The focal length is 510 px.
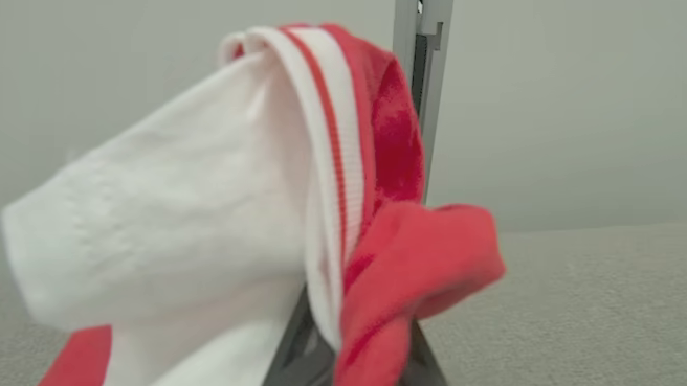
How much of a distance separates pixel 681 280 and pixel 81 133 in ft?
2.23

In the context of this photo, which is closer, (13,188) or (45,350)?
(45,350)

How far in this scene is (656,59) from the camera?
0.73 meters

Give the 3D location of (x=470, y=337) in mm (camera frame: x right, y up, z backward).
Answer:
(85, -96, -328)

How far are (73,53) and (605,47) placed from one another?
2.244ft

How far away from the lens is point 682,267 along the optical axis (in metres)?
0.41

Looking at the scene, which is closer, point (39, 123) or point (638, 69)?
point (39, 123)

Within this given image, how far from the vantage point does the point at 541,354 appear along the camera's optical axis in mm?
312

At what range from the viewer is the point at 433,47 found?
69.0cm

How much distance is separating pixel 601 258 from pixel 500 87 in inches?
14.02

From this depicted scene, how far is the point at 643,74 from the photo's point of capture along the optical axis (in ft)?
2.42

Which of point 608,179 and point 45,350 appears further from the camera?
point 608,179

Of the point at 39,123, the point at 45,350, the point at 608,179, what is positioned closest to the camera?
the point at 45,350

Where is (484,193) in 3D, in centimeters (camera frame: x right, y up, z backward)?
(22.0, -0.1, -79.6)

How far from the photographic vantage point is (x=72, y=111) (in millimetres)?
655

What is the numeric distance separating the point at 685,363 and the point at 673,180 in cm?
63.5

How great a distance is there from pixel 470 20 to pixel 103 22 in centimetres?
44.3

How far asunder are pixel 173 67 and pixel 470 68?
1.253ft

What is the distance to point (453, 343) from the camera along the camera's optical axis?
322mm

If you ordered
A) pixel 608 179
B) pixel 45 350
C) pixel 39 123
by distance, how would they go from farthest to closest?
pixel 608 179 → pixel 39 123 → pixel 45 350

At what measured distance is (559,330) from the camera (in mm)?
333

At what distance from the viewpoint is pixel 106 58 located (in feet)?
2.08

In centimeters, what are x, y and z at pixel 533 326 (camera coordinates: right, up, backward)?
(13.0, -9.2, -33.8)
